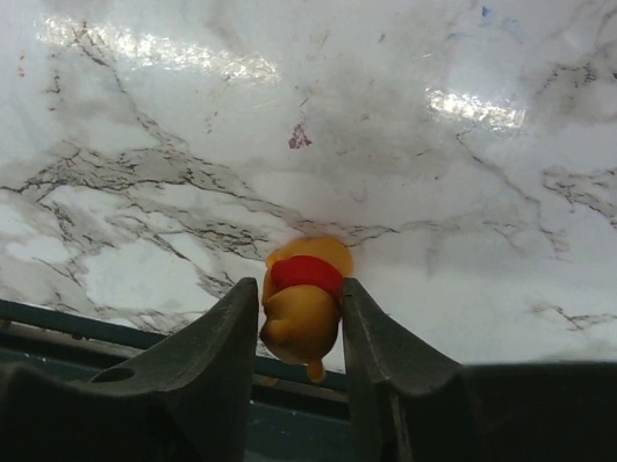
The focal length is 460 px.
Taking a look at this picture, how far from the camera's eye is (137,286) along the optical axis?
0.194 meters

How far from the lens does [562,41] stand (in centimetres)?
12.3

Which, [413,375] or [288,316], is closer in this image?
[413,375]

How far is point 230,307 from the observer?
120mm

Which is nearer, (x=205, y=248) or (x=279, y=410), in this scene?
(x=205, y=248)

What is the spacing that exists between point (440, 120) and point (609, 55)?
4.8 centimetres

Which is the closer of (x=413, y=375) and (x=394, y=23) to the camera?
(x=413, y=375)

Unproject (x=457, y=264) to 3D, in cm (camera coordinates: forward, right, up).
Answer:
(16.9, 5.5, -1.2)

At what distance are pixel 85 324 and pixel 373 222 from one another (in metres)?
0.146

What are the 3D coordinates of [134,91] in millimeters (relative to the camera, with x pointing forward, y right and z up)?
(147, -56, 45)

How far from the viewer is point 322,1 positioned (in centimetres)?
12.6

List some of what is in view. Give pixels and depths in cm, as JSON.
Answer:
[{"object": "marble tabletop", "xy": [409, 88], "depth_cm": 13.6}, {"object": "little orange bear", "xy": [305, 323], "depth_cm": 12.8}]

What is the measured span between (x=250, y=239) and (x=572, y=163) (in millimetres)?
113

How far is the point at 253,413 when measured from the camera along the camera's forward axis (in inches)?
9.32

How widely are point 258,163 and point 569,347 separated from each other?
5.79 inches

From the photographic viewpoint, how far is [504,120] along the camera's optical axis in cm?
13.7

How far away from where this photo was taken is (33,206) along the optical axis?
0.178m

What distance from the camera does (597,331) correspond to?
17.9 cm
